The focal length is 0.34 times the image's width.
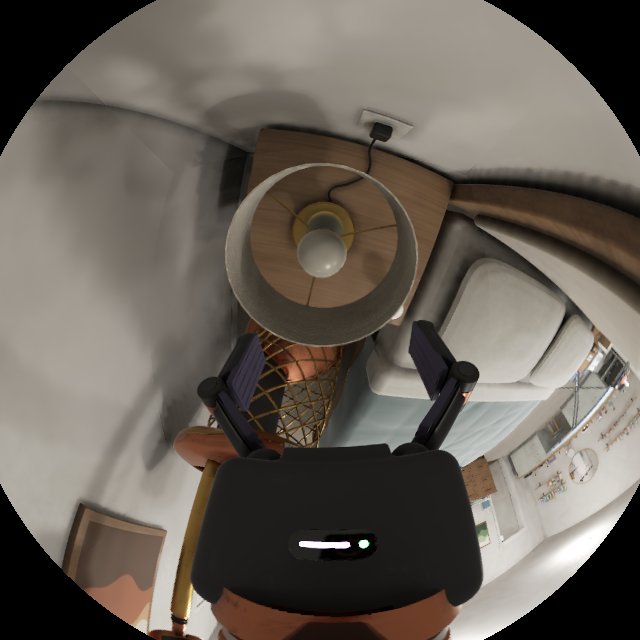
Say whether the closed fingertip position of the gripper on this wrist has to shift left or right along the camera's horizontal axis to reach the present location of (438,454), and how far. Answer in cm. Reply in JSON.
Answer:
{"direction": "right", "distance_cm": 2.2}

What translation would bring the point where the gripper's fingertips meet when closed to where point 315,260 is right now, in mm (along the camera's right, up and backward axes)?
(-15, 78, -93)

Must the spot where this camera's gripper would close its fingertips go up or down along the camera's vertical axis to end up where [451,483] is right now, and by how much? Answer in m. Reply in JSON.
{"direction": "down", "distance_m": 0.026}

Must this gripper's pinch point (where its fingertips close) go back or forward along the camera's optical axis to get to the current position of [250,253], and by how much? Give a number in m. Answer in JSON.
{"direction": "forward", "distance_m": 0.186}

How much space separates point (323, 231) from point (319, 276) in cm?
5.2

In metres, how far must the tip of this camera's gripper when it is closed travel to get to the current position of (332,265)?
0.122

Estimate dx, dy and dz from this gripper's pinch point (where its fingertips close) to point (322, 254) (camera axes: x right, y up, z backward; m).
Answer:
(-0.007, 0.084, -0.089)

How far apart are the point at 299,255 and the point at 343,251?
0.163 ft

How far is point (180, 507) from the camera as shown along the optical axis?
60.0 centimetres

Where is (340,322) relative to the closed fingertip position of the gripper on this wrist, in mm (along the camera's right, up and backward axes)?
(20, 10, -178)

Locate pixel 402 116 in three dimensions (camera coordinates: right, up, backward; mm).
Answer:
(122, 302, -203)

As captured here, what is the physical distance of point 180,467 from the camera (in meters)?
0.666

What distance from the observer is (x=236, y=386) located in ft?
0.323

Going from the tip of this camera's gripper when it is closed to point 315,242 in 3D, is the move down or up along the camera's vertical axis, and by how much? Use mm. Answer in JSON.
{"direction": "up", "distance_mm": 98}

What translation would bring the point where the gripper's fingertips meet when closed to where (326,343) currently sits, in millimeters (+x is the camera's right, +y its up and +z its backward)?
(-2, -15, -127)

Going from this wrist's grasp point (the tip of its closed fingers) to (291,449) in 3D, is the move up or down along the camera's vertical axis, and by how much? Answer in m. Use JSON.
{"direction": "down", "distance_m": 0.025}

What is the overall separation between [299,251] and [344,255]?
0.169 feet

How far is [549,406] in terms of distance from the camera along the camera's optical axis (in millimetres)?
2070

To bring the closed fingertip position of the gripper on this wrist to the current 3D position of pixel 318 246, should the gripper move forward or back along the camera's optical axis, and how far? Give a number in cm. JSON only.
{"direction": "forward", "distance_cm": 8.7}

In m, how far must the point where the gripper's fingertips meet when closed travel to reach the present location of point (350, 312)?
0.205
